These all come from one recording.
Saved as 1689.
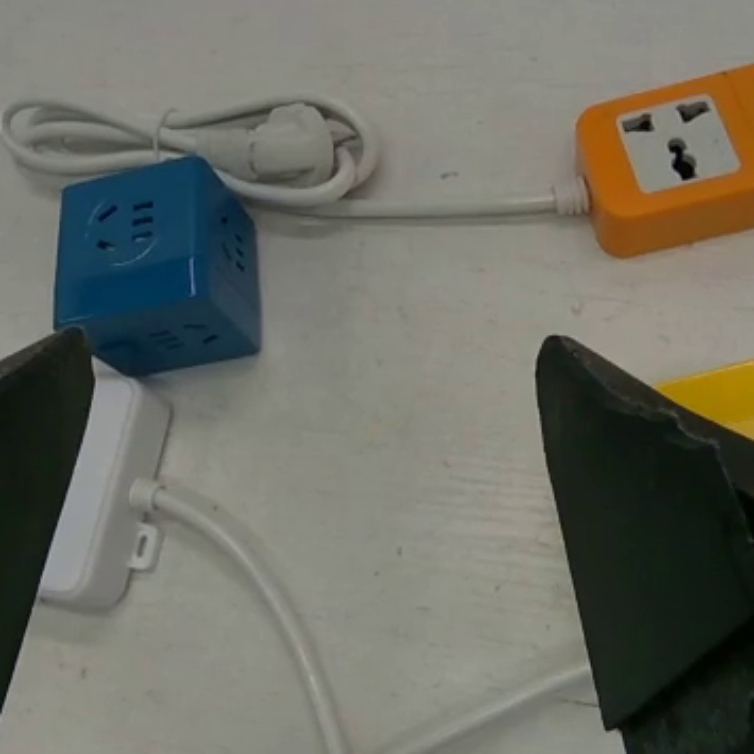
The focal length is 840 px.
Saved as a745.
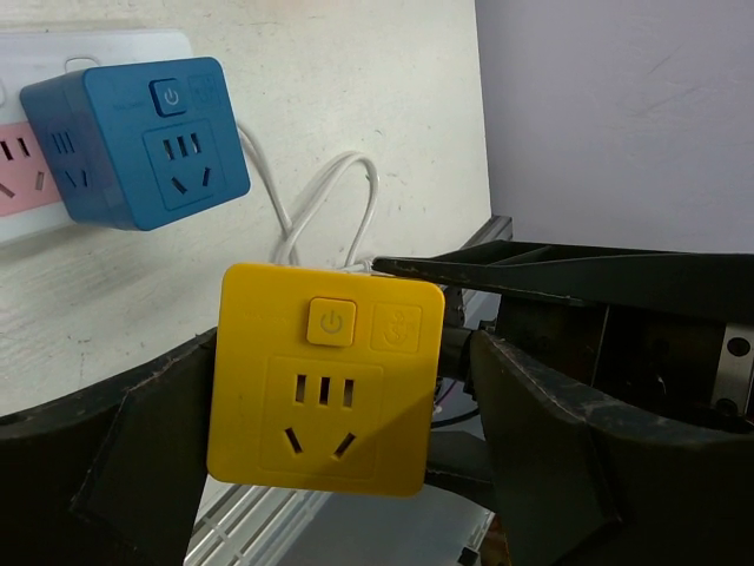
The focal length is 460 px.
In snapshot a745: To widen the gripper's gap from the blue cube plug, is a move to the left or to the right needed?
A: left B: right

B

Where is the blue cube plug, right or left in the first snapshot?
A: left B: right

A

